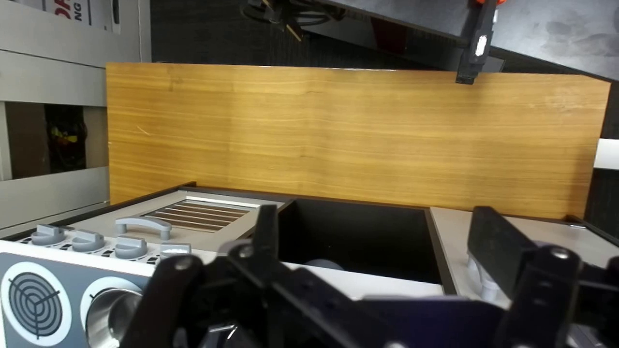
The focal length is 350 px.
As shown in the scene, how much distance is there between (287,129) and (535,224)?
0.561 metres

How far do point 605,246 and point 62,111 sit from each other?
1313 mm

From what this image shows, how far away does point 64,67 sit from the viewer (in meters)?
1.029

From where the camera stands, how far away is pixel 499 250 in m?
0.136

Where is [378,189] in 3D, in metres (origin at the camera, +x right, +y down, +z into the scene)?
(0.162, 0.032, 0.835)

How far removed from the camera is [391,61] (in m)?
1.068

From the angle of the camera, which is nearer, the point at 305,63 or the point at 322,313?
the point at 322,313

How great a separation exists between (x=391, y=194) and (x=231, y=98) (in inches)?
18.11

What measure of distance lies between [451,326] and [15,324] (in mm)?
604

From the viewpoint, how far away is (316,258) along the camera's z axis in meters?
0.833

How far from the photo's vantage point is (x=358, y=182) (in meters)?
0.845

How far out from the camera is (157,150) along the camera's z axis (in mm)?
972

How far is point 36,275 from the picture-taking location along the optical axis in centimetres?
45.3

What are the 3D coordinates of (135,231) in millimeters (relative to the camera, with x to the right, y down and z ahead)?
(-273, 88, 556)

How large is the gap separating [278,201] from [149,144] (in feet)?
1.402

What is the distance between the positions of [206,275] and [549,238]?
25.94 inches

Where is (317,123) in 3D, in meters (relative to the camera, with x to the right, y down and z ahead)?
(0.019, -0.125, 0.848)

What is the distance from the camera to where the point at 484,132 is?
0.760m

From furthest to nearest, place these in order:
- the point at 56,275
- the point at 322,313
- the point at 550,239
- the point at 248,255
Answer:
1. the point at 550,239
2. the point at 56,275
3. the point at 248,255
4. the point at 322,313

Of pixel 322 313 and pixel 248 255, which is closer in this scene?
pixel 322 313

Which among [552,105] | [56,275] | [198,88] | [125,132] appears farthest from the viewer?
[125,132]

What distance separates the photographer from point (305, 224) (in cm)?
82.8

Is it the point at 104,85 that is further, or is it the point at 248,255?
the point at 104,85
